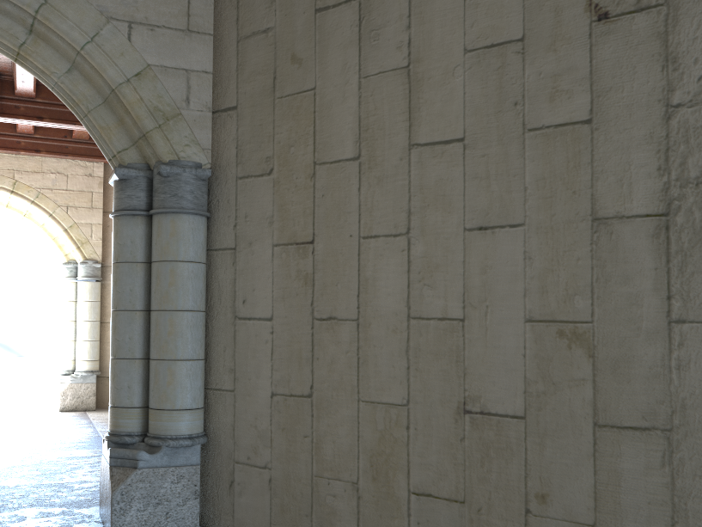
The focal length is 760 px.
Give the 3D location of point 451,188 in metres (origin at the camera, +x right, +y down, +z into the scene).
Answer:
(0.38, -0.28, 2.93)

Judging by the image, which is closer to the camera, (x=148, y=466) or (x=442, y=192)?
(x=442, y=192)

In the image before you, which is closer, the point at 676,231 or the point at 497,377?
the point at 676,231

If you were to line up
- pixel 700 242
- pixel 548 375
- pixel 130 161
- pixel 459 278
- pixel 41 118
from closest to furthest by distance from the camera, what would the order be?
pixel 700 242 → pixel 548 375 → pixel 459 278 → pixel 130 161 → pixel 41 118

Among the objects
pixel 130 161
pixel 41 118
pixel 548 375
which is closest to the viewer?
pixel 548 375

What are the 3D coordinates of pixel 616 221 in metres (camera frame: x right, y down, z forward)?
(0.88, -0.14, 2.52)

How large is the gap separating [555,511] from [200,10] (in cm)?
278

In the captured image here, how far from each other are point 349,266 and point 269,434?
34.4 inches

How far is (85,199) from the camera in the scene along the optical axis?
902 cm

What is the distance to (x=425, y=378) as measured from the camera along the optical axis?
2.93 meters

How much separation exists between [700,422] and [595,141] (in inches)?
38.3

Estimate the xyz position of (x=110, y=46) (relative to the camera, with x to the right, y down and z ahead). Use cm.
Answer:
(-111, -99, 357)

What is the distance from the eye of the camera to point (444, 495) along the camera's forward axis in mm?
2840

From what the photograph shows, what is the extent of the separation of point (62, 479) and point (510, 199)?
355 centimetres

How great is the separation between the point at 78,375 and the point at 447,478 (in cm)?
698

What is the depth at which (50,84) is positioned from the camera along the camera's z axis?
12.0 feet

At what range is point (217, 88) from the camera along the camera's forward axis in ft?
12.5

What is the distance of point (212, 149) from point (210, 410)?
129 cm

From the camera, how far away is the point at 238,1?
12.4 feet

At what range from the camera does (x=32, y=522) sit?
147 inches

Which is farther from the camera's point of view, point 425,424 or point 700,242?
point 425,424

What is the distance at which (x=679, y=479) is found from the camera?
7.64 feet

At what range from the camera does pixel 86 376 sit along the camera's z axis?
348 inches
